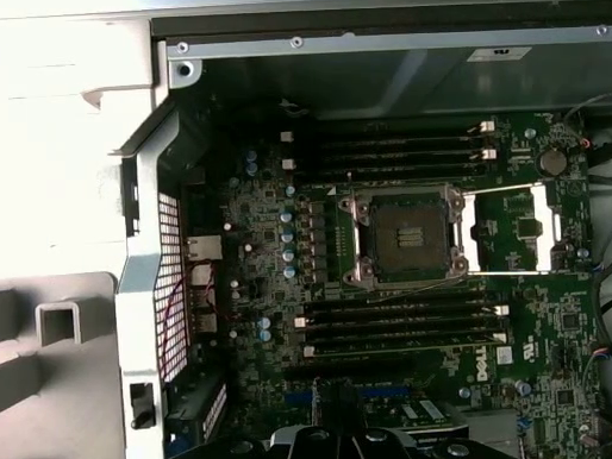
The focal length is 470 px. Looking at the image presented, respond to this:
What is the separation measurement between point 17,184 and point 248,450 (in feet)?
1.164

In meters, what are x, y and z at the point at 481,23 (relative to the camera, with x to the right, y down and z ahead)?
(0.079, -0.093, 0.212)

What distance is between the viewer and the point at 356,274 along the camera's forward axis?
352 millimetres

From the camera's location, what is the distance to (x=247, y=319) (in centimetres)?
35.1

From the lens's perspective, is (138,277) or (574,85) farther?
(574,85)

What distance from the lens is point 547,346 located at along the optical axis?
35.6 centimetres

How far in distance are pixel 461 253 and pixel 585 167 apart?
121 millimetres

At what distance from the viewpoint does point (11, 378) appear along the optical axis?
330mm

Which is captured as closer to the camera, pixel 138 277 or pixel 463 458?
pixel 463 458

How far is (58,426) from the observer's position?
0.360 metres

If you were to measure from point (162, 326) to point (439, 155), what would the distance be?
0.783 feet

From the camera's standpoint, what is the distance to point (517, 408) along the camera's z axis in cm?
35.3

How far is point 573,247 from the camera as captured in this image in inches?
13.83

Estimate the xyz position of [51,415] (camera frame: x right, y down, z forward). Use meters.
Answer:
(-0.198, 0.145, 0.361)

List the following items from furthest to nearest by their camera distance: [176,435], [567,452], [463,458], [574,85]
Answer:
[567,452], [574,85], [176,435], [463,458]

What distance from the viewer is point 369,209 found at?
0.354 metres

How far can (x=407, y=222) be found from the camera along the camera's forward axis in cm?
35.5

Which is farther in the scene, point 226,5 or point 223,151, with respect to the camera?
point 223,151

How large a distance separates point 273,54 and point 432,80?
0.120 metres

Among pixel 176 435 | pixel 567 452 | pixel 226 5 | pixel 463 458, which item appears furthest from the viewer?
pixel 567 452

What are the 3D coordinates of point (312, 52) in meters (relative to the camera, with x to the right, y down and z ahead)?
(0.003, -0.078, 0.210)

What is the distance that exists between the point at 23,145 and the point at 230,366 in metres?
0.238

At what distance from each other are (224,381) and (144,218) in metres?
0.164
